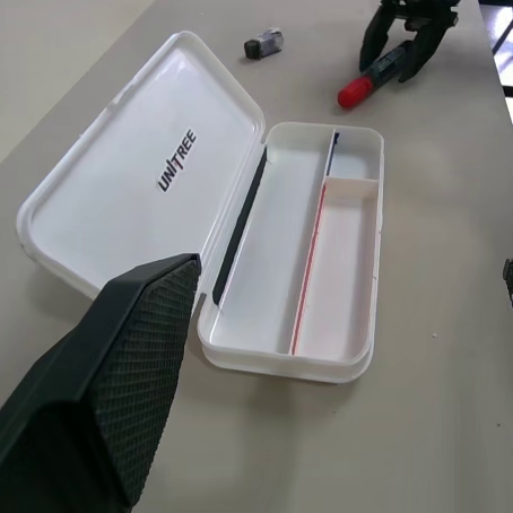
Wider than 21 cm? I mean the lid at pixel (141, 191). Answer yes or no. no
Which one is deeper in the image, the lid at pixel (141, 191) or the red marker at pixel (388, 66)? red marker
